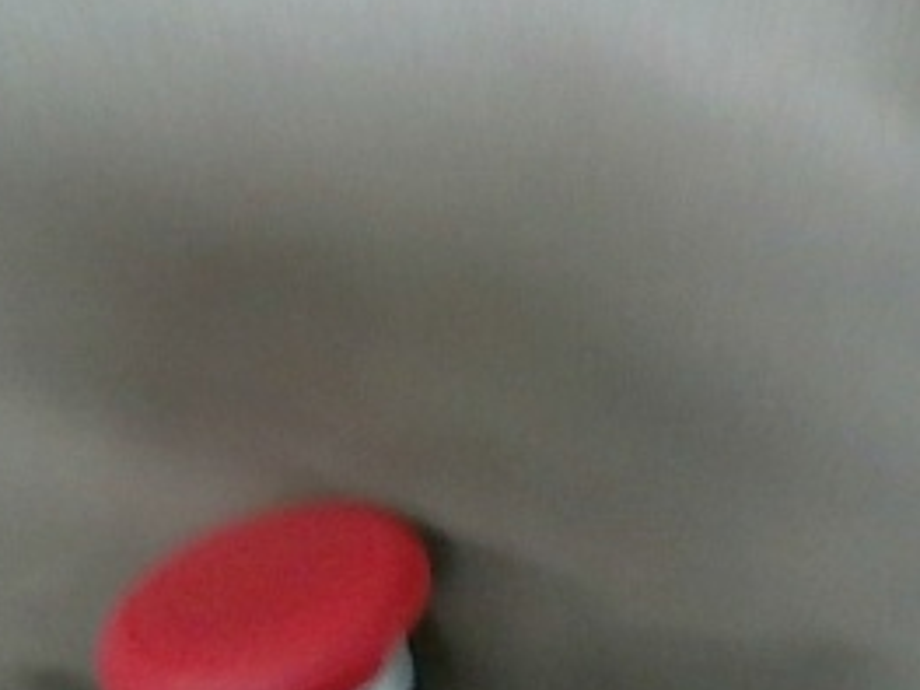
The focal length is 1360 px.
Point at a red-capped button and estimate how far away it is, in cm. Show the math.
Position in the image: (267, 618)
Opposite edges: (100, 679), (428, 569)
Size in the image = √((428 − 100)² + (679 − 569)²) = 346 px
Physical size ≈ 4.0 cm
Distance = focal length × physical size / size in the image = 1360 × 4.0 / 346 = 15.7 cm
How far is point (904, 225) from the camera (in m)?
0.164
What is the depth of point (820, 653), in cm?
17.9
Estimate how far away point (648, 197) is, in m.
0.162
